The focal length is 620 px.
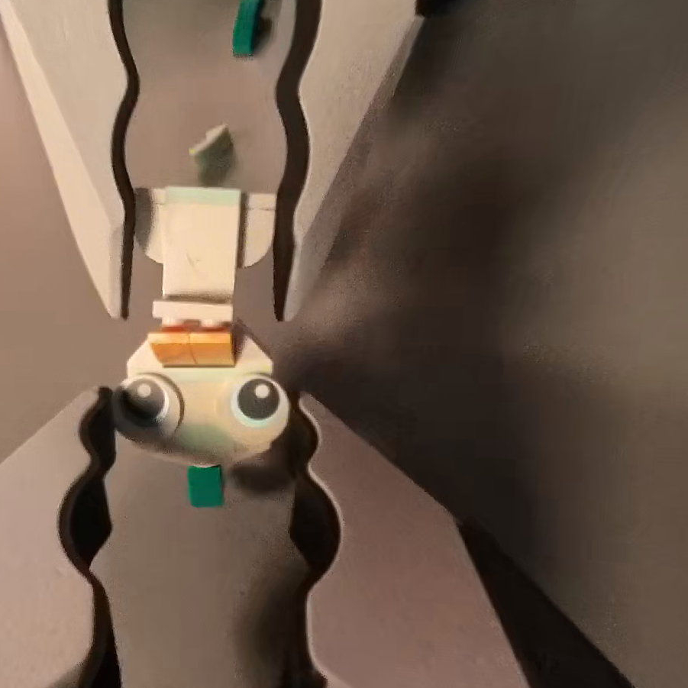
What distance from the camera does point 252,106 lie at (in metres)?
0.249

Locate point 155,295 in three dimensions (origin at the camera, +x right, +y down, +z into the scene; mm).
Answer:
(-64, -16, 205)

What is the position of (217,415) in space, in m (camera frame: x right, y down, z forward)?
(-0.028, 0.016, 0.133)

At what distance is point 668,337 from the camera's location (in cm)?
17.7

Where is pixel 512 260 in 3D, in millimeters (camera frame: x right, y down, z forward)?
(44, -21, 196)

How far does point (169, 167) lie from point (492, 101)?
110mm

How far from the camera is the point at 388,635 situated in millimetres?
74

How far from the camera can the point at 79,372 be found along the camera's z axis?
0.192 meters

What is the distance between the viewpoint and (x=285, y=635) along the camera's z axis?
0.142 m

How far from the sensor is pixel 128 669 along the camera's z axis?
0.139 meters

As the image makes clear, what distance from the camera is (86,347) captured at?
0.198 meters

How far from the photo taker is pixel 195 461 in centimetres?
13.4

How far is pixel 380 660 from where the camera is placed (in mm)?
70

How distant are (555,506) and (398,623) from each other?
0.294ft
